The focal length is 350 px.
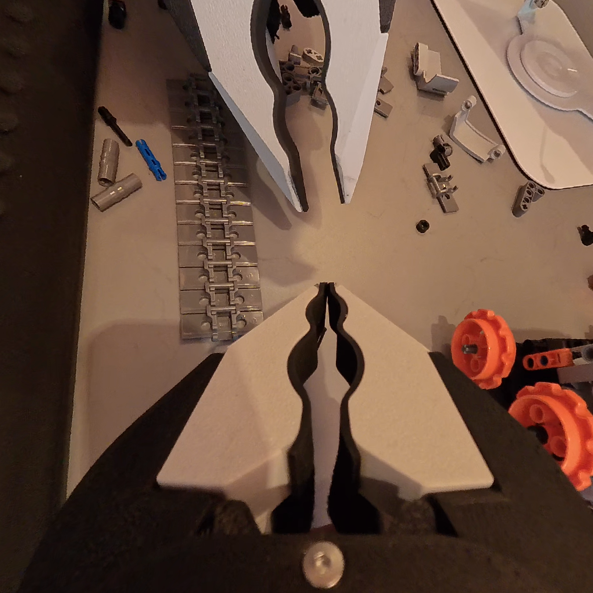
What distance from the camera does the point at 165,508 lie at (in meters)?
0.060

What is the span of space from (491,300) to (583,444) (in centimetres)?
11.5

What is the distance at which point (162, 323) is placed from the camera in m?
0.170

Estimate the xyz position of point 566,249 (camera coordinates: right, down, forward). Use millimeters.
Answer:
(198, -34, 244)

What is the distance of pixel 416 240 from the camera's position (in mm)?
219

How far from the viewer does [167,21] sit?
9.51 inches

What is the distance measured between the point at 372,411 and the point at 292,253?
13.3 cm

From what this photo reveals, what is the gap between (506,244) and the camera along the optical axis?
9.19 inches

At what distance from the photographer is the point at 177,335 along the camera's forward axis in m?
0.169

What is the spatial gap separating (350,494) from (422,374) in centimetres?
9.7

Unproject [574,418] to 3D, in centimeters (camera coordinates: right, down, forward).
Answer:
(10.0, 4.4, 11.6)

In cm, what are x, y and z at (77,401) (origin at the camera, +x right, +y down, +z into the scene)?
(-8.9, 4.4, 15.1)

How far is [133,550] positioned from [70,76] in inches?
8.51

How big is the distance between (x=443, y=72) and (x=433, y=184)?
0.122 m

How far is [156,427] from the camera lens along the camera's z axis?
0.245 ft

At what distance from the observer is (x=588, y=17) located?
0.380 meters

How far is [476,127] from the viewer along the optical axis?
0.271 meters
